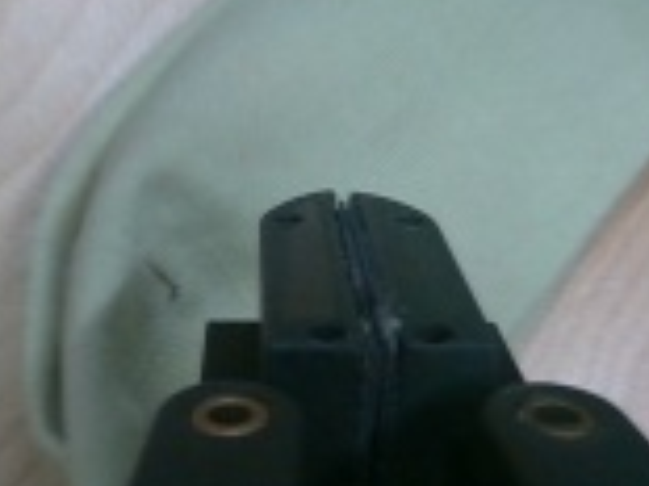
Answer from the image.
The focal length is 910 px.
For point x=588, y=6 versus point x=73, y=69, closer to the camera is point x=73, y=69.
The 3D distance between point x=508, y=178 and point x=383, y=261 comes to 7.5 cm.
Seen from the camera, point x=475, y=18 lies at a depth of 17.4 cm.
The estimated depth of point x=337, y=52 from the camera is 16.3 cm.
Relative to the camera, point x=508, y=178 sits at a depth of 16.6 cm.
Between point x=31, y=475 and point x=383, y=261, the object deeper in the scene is point x=31, y=475.
